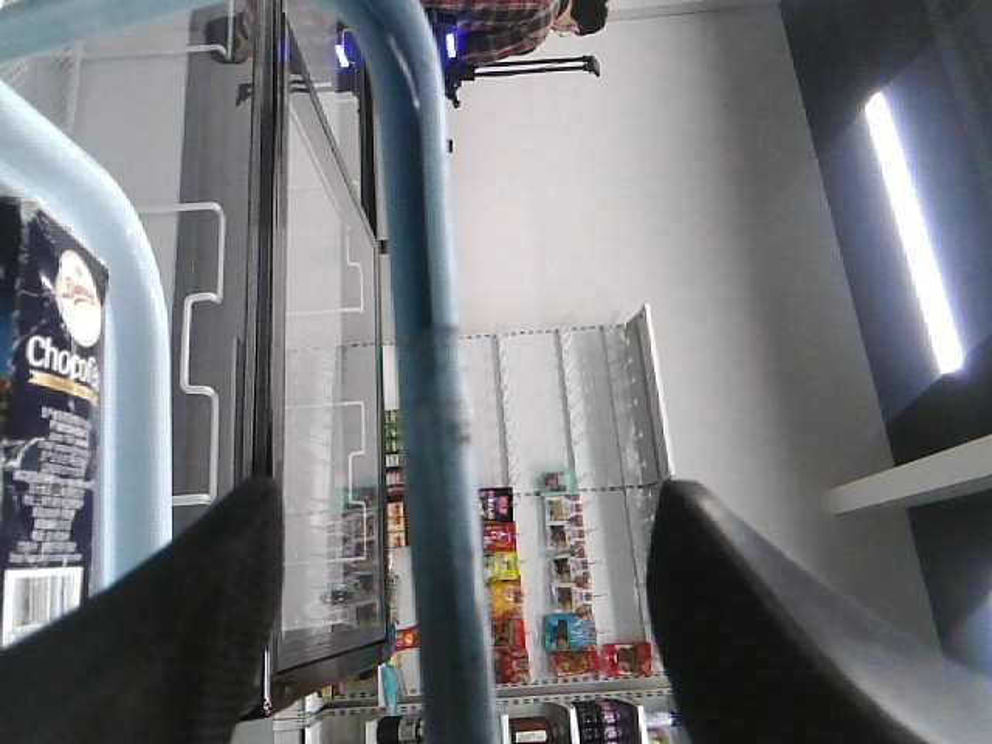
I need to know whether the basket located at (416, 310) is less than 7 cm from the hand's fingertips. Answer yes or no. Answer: Yes.
